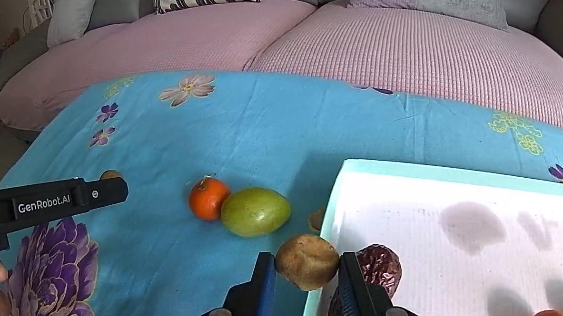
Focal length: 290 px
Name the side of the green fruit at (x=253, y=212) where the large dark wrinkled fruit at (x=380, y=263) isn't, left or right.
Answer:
left
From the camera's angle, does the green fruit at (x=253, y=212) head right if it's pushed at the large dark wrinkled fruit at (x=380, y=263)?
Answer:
yes
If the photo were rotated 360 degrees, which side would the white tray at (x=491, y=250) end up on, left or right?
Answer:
right
